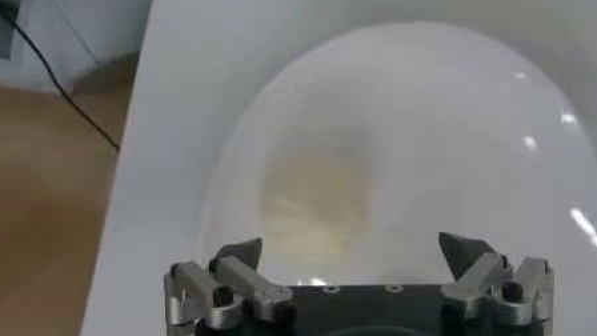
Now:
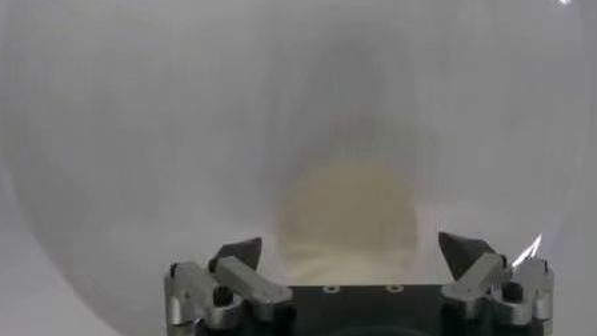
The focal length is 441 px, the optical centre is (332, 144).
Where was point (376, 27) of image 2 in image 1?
[452, 190]
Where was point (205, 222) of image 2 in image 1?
hidden
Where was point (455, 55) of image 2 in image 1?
[503, 219]
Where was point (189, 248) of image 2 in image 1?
hidden
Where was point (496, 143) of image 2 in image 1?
hidden
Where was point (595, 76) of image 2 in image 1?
out of view
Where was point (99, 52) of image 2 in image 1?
[269, 177]
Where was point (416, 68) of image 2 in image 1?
[474, 224]
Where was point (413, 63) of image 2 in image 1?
[473, 220]
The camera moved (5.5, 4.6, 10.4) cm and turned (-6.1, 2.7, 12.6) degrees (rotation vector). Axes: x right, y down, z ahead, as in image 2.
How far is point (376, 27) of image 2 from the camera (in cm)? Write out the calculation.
Match in image 1: (452, 190)
Lens distortion: small
With the camera's turn undone = (452, 190) rotated by (6.1, -2.7, -12.6) degrees = (432, 118)
Disparity in y = 118 - 27 = 91 px
Pixels from centre = 118 - 144 = -26 px
Depth = (focal length * move down - pixels from centre * move ahead) / disparity = (441 * 4.6 - (-26) * 10.4) / 91 = (2028.6 - (-270.4)) / 91 = 2299 / 91 = 25.3 cm
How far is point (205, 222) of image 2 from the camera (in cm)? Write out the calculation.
Match in image 1: hidden, so can't triangulate
Depth by eye ~ 23.4 cm
